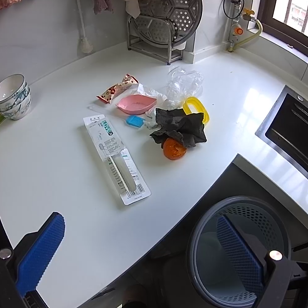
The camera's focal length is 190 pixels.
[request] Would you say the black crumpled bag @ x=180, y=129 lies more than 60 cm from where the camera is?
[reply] No
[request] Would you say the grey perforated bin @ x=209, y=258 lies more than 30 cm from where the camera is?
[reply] Yes
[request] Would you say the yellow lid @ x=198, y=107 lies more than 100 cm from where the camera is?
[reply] No
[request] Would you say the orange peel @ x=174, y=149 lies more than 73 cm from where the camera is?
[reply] No
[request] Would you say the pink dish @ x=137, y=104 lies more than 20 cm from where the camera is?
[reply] Yes
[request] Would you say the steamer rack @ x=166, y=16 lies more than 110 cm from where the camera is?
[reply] No
